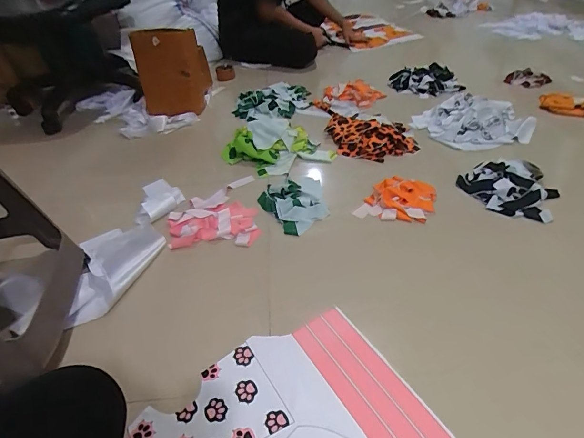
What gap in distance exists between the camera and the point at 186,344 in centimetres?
68.5

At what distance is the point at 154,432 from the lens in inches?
22.04

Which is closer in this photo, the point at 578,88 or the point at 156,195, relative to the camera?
the point at 156,195

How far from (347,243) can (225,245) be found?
27.3 cm

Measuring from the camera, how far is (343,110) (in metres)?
1.331

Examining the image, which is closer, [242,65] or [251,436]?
[251,436]

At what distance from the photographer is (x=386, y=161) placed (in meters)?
1.075

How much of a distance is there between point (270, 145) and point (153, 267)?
0.509 metres

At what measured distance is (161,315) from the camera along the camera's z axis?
73.0 centimetres

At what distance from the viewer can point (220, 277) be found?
0.794 metres

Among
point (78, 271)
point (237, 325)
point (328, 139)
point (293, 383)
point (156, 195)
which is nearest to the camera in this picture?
point (293, 383)

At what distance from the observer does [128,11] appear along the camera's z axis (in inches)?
57.34

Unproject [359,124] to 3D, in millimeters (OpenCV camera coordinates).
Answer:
(204, -282, 1142)

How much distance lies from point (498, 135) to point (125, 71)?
1.275m

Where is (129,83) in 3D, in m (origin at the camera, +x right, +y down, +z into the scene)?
(-0.596, -0.498, 1.395)

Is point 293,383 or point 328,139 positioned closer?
point 293,383

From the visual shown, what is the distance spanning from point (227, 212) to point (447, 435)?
2.087ft

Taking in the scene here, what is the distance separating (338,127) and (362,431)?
2.845 ft

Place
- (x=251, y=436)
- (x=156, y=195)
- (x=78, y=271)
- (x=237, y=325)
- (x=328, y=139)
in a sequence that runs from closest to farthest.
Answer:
1. (x=251, y=436)
2. (x=237, y=325)
3. (x=78, y=271)
4. (x=156, y=195)
5. (x=328, y=139)

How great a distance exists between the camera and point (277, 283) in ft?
2.551

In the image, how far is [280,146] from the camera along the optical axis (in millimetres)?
1112

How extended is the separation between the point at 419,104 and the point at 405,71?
0.649ft

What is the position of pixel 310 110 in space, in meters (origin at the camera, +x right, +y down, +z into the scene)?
(0.067, -0.394, 1.383)
